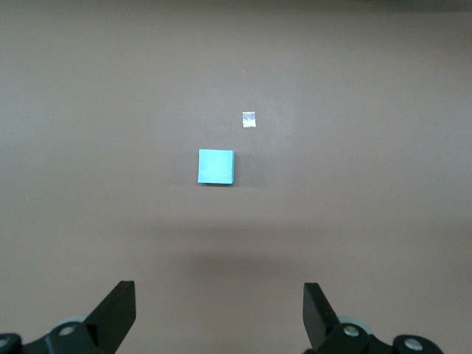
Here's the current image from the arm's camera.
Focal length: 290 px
[request] How far must the arm move sideways so the gripper is aligned with the small matte light sky-blue cube (cm)? Answer in JSON. Positive means left.
[reply] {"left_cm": 3.1}
[request] Advance the TCP 20 centimeters along its approach direction: would it remain short of the small matte light sky-blue cube? Answer in JSON.
[reply] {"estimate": true}
